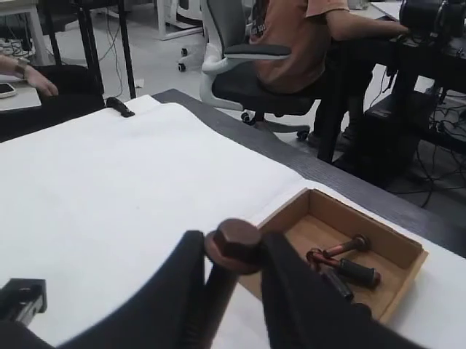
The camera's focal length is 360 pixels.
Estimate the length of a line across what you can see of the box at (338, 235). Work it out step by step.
Real span ≈ 15.5 cm
Endpoints: (291, 199), (407, 289)
Apparent span = sqrt((407 - 291)^2 + (289 - 199)^2) = 147 px
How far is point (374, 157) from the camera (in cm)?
159.0
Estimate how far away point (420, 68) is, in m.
1.12
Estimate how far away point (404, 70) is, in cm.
115.0
